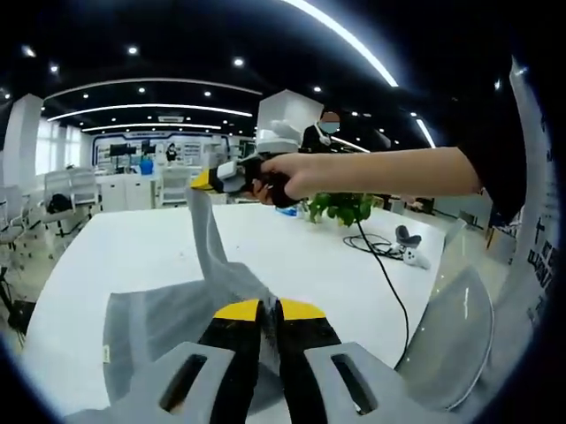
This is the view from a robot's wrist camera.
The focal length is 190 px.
Need depth of the surface at 215,80 from the camera. Give it in m. Number only.
Answer: 2.994
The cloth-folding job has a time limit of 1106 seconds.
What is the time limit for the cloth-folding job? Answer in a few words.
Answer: 1106 seconds
The surface at 303,58 vs the towel at 177,309: how much deeper into the scene is the first in m? Number only.
Answer: 1.925
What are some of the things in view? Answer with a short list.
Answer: White table, grey cloth, grippers, green plant, black cable, chairs
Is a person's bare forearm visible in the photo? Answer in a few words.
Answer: Yes, it is.
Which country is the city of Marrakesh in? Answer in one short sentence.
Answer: Marrakesh is in Morocco.
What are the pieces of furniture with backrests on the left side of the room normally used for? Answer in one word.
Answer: Sitting
